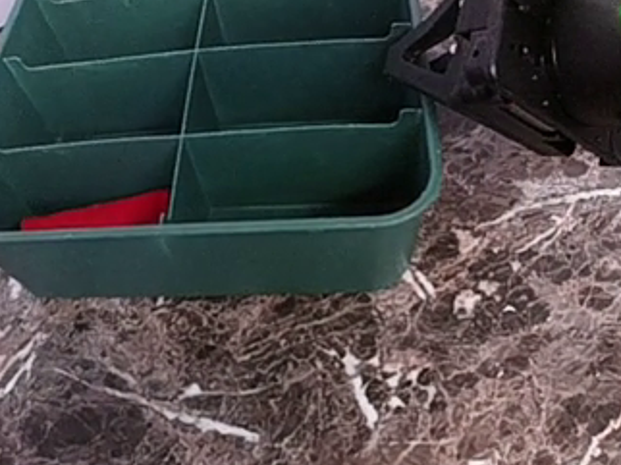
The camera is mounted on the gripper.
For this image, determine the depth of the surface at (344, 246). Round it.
Depth: 0.28 metres.
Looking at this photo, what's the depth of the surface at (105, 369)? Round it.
Its depth is about 0.33 metres.
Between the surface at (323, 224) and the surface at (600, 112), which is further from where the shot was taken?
The farther one is the surface at (323, 224).
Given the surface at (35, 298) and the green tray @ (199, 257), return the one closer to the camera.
The green tray @ (199, 257), I think.
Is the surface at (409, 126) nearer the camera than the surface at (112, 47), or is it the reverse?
The closer one is the surface at (409, 126).
